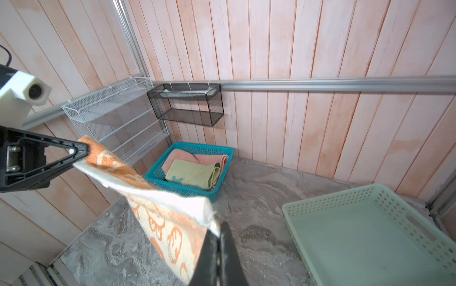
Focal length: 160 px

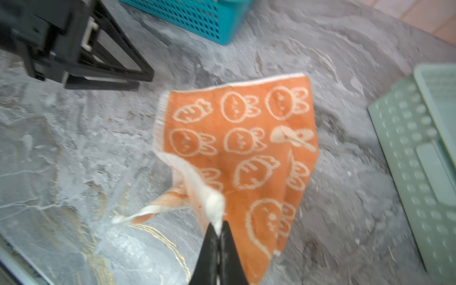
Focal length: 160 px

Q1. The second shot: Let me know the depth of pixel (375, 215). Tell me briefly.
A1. It's 0.225 m away.

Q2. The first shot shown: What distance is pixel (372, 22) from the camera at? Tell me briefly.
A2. The camera is 0.407 m from pixel (372, 22).

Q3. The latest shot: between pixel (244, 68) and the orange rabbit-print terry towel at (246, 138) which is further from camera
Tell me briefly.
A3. It's pixel (244, 68).

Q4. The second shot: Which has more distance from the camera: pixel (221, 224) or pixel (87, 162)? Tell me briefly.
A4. That would be pixel (87, 162).

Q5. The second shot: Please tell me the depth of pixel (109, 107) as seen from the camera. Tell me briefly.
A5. It's 0.263 m away.

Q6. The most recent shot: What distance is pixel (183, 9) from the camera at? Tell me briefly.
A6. Approximately 0.274 m.

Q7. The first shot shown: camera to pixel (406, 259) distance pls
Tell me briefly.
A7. The camera is 0.421 m from pixel (406, 259).

